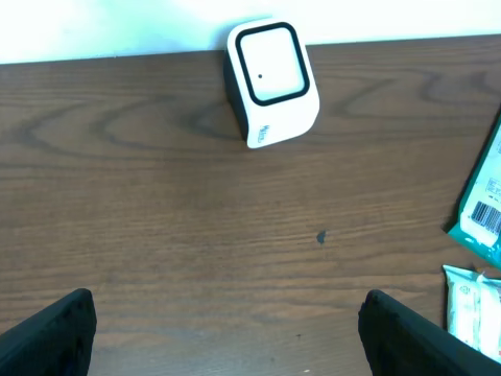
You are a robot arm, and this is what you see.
Q: Per the end effector's camera, does it need to go up or down to point at the white barcode scanner?
[A] down [B] up
A: [B]
Q: Tell me the sideways distance I'd have to cover to line up with the white barcode scanner.
[A] left 49 millimetres [B] right 49 millimetres
A: [B]
Q: Forward gap along the approach axis between gripper tips and the white barcode scanner?
[A] 1077 millimetres [B] 474 millimetres [C] 314 millimetres [D] 714 millimetres
A: [C]
